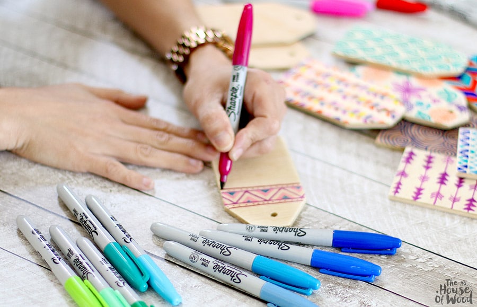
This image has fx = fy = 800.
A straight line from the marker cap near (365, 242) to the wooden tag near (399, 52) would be 293 mm long.
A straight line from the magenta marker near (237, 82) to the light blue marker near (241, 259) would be 150 mm long.
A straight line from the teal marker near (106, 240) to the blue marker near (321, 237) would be 153 mm long.
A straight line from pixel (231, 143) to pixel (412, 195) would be 148 mm long.
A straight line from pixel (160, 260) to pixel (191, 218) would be 50 mm long.
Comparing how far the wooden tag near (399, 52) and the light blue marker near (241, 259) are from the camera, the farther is the wooden tag.
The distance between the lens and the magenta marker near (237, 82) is 627 mm.
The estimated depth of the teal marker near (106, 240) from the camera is 554 mm.
